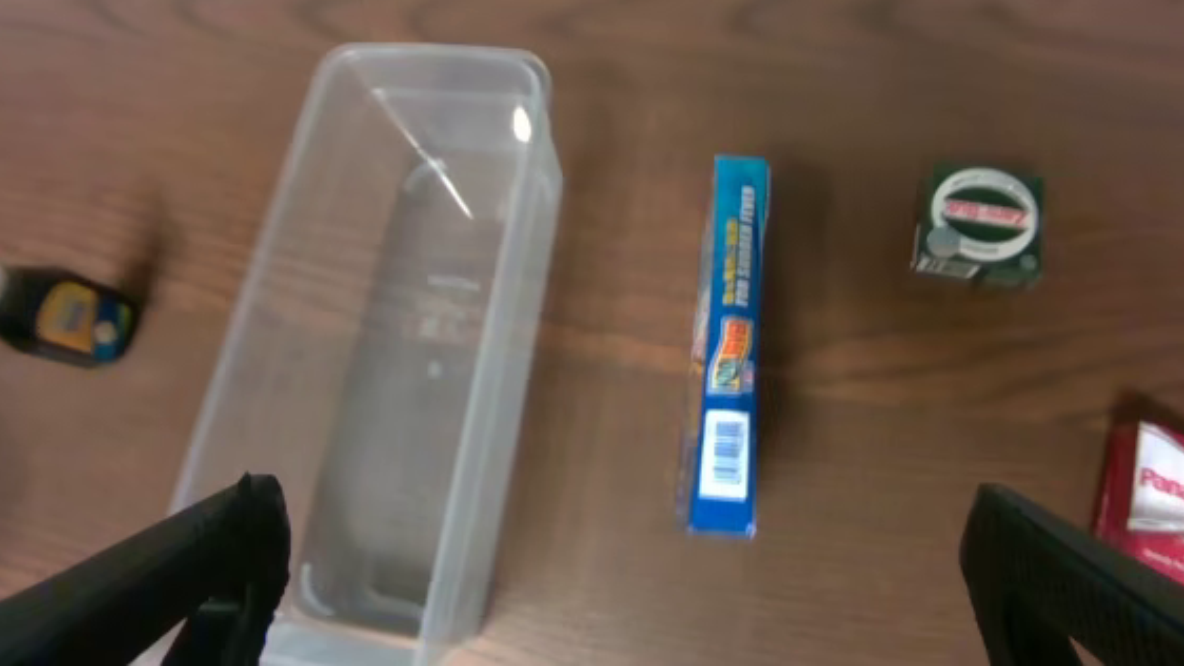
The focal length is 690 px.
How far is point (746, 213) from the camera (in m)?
0.31
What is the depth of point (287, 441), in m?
0.38
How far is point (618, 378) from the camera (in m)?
0.40
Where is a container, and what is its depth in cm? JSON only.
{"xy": [373, 363], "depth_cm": 42.0}
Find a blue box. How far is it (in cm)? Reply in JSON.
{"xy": [721, 433], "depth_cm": 28.2}
